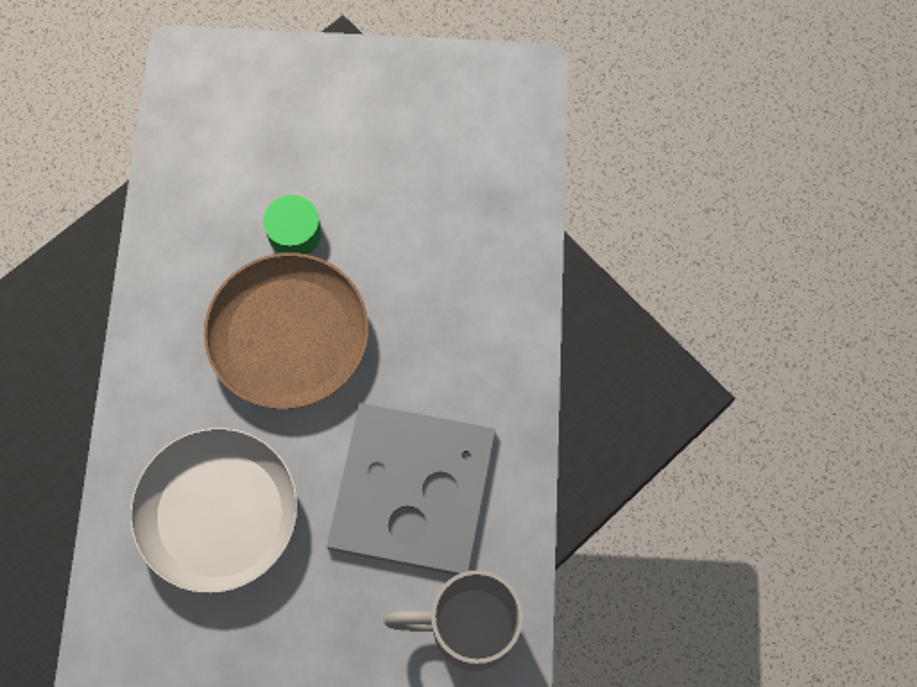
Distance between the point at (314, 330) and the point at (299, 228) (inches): 3.5
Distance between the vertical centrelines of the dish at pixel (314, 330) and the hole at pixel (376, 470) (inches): 5.6
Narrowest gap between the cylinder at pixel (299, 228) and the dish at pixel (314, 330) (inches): 0.2
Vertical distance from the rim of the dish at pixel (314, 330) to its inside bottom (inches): 0.8
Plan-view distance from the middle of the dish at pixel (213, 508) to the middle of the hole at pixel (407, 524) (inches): 6.1
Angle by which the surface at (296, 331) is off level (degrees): 0
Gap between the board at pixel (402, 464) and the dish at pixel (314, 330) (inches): 0.8
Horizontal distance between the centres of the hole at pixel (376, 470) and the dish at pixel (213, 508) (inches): 5.2
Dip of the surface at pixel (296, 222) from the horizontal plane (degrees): 0
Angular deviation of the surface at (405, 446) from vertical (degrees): 90
